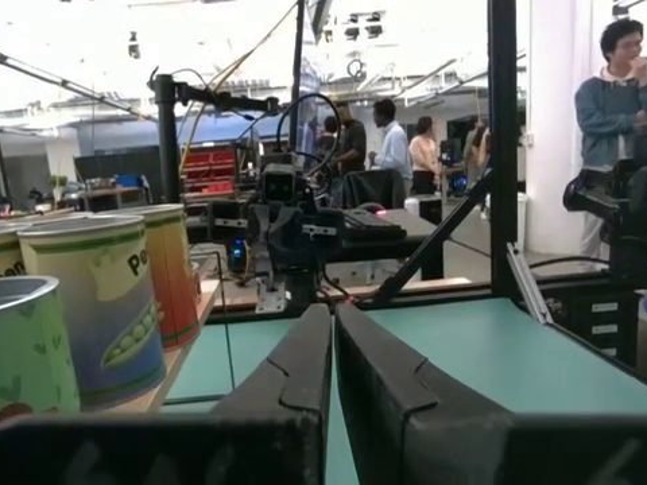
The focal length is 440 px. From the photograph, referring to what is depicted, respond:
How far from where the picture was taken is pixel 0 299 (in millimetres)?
165

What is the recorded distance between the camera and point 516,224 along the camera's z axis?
0.778 m

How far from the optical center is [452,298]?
2.607 ft

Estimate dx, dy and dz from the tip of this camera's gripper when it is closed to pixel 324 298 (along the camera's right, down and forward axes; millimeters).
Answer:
(-2, 83, 694)

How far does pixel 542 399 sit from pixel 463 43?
16.315 feet

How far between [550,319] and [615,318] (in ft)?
0.707

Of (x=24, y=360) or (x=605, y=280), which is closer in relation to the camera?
(x=24, y=360)

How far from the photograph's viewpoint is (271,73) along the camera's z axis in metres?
4.820

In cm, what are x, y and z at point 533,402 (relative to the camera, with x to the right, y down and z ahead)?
(22.0, 16.9, 47.2)

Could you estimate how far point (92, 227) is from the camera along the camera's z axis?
8.54 inches

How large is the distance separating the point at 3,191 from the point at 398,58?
446.7cm

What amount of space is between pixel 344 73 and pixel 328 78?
18.3 centimetres

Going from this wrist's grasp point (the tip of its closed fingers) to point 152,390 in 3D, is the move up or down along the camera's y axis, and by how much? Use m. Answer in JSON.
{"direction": "down", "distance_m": 0.066}

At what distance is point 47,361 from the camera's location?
142mm

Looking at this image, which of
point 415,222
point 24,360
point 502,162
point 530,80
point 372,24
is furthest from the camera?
point 372,24

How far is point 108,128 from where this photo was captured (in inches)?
189.81

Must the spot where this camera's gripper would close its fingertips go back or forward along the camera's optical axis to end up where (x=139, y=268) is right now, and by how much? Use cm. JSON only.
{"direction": "forward", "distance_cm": 12.9}

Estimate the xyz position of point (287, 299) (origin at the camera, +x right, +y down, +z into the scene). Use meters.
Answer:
(-0.066, 0.105, 0.796)

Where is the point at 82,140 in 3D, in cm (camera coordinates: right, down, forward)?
(-277.4, -117.4, 483.3)

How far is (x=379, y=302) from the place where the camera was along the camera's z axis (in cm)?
77.9

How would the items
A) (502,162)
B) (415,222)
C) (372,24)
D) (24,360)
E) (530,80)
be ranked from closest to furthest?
(24,360)
(502,162)
(415,222)
(530,80)
(372,24)

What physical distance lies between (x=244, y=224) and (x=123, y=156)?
499.1 centimetres

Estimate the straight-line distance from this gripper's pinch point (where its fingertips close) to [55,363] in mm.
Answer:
106

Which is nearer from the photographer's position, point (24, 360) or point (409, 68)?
point (24, 360)

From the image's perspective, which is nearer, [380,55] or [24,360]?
[24,360]

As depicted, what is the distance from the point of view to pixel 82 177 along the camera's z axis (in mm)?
4845

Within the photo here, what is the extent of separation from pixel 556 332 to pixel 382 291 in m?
0.268
